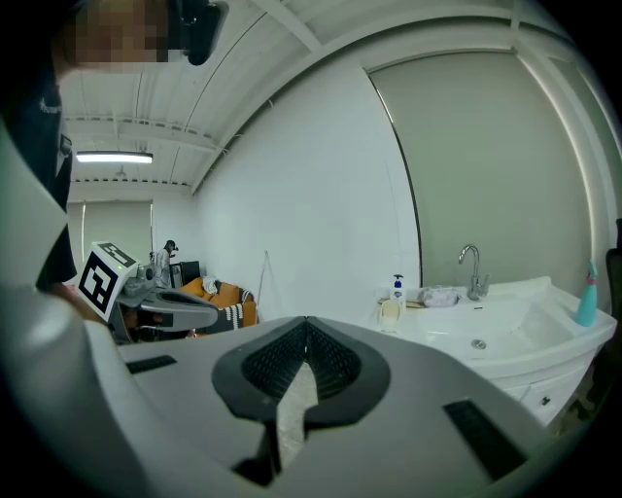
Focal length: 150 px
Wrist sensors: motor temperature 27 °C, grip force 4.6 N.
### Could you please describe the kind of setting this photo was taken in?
It is an indoor room with white walls and a washbasin on one side.

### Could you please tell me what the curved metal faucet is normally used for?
It is normally used to supply running water for washing.

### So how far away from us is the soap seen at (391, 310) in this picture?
1.6 feet

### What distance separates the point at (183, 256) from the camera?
9.1 feet

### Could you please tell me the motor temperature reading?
The motor temperature reading is 27 °C.

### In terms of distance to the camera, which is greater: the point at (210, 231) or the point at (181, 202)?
the point at (181, 202)

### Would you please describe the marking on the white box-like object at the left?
It has a black and white square marker pattern, like a fiducial tag.

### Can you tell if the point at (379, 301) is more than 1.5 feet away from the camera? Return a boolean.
true

